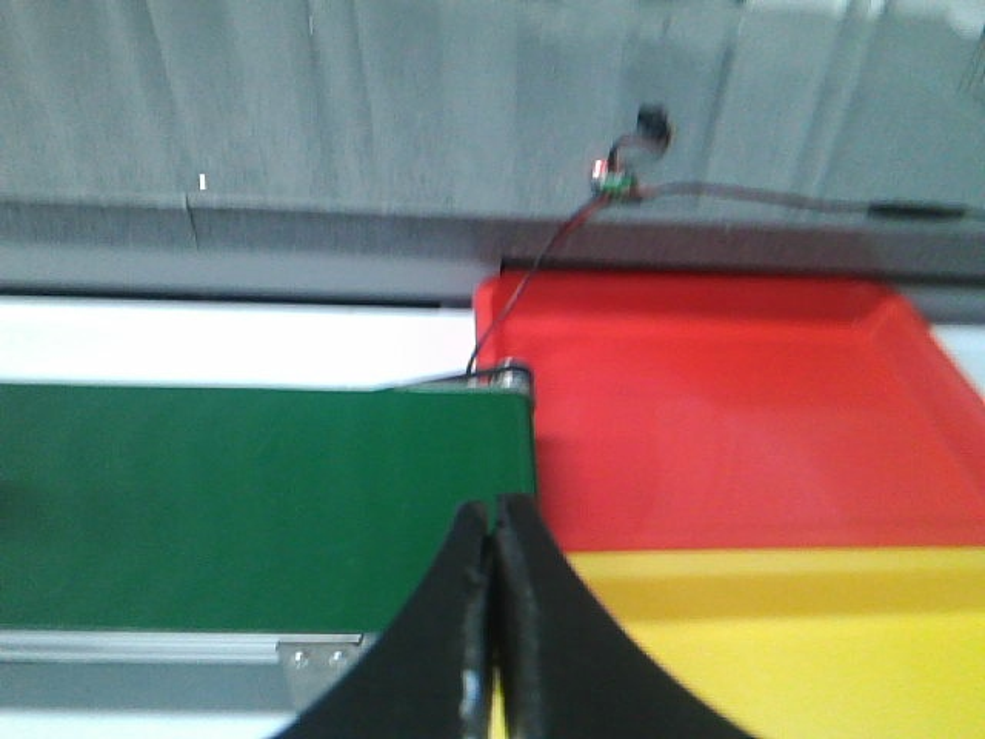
Q: Work out where to send the fingers, relative to themselves, to reach the yellow plastic tray at (805,642). Answer in centimetres.
A: 15.5 cm right, 20.2 cm down and 21.3 cm forward
Q: find the forward offset of the red plastic tray at (719,411) from the fingertips along the approach axis
Answer in centimetres.
A: Approximately 37.2 cm
Q: The red plastic tray at (719,411) on the left side of the tool? Reply YES or NO.
A: NO
